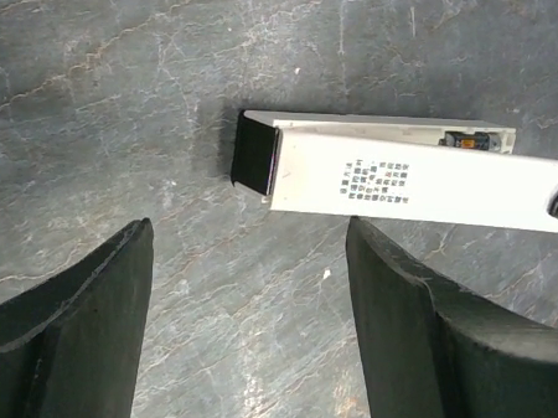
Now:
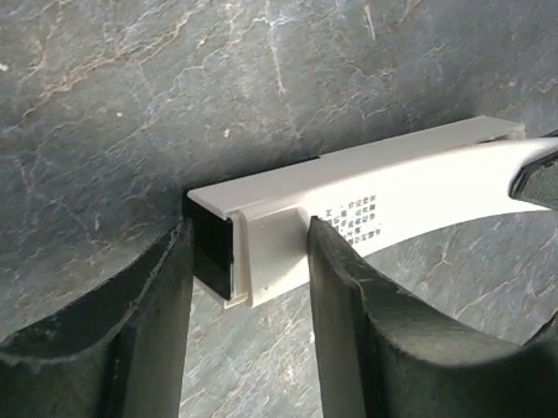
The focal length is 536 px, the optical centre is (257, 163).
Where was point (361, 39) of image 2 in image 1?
[404, 31]
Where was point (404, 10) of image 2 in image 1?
[439, 20]
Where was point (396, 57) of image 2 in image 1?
[427, 55]
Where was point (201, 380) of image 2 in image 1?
[236, 273]
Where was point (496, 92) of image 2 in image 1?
[502, 113]
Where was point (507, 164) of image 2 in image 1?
moved
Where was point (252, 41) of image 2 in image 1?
[328, 6]
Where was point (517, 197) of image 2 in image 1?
moved
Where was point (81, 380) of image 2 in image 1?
on the gripper
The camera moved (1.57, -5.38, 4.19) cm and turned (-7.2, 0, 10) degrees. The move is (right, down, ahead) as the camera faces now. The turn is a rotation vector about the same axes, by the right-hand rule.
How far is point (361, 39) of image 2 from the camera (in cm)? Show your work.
In image 1: (404, 31)
Lens distortion: small
Without the rotation = (404, 31) rotated by (7.2, 0, -10) degrees = (378, -68)
Shift in y = -68 - 39 = -107 px
Pixels from centre = -68 - 163 = -231 px
Depth = (focal length * move down - pixels from centre * move ahead) / shift = (536 * (-5.38) - (-231) * 4.19) / (-107) = (-2883.68 - (-967.89)) / (-107) = -1915.79 / (-107) = 17.9 cm
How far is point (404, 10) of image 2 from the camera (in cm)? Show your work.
In image 1: (439, 20)
Lens distortion: small
Without the rotation = (439, 20) rotated by (7.2, 0, -10) degrees = (413, -86)
Shift in y = -86 - 10 = -96 px
Pixels from centre = -86 - 163 = -249 px
Depth = (focal length * move down - pixels from centre * move ahead) / shift = (536 * (-5.38) - (-249) * 4.19) / (-96) = (-2883.68 - (-1043.31)) / (-96) = -1840.37 / (-96) = 19.2 cm
